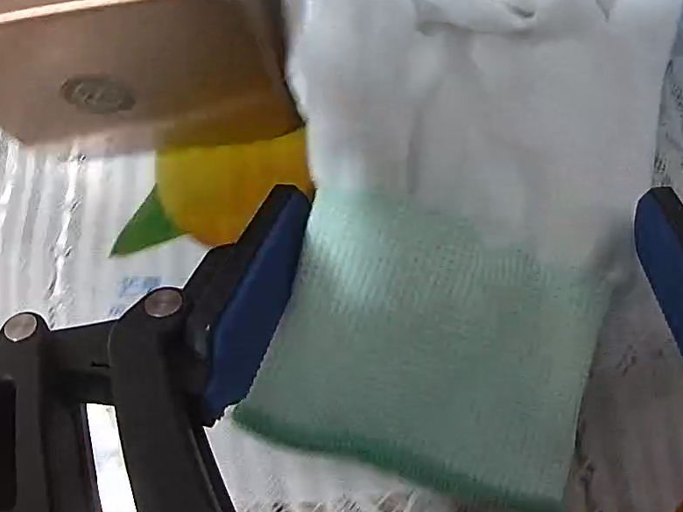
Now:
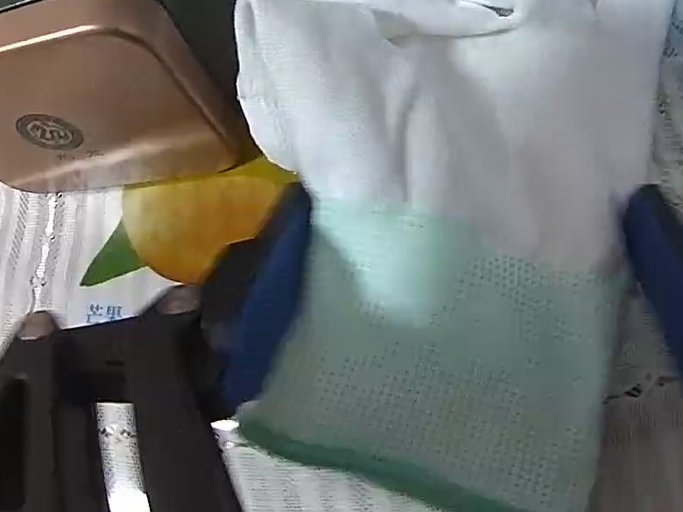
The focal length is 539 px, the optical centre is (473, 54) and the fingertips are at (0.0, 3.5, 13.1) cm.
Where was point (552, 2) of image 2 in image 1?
[571, 9]
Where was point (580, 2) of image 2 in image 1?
[595, 12]
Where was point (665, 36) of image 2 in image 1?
[674, 43]
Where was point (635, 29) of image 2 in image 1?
[644, 39]
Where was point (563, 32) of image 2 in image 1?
[579, 38]
